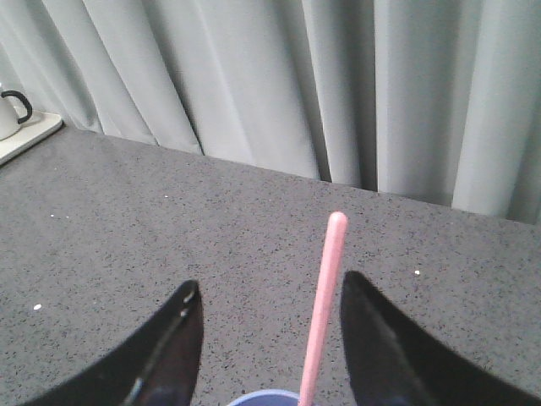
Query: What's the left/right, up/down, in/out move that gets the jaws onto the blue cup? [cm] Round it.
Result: Right by 0 centimeters, then down by 11 centimeters, then forward by 8 centimeters.
